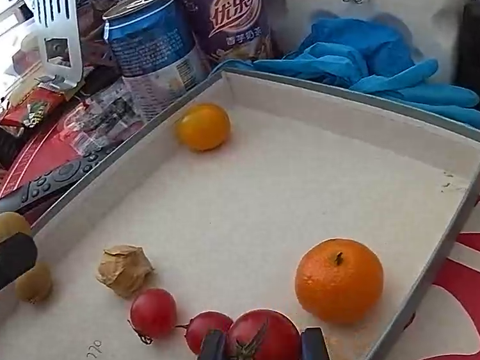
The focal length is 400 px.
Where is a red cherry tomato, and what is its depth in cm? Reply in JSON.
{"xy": [262, 336], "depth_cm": 10.9}
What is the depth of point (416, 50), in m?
0.236
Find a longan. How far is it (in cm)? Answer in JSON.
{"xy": [34, 282], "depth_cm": 21.2}
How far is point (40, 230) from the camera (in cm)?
22.6
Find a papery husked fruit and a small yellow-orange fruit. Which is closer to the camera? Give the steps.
Papery husked fruit: at (125, 271), depth ≈ 19.4 cm
Small yellow-orange fruit: at (202, 127), depth ≈ 25.8 cm
Compare the depths: 19.4 < 25.8
Answer: papery husked fruit
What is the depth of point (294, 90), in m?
0.255
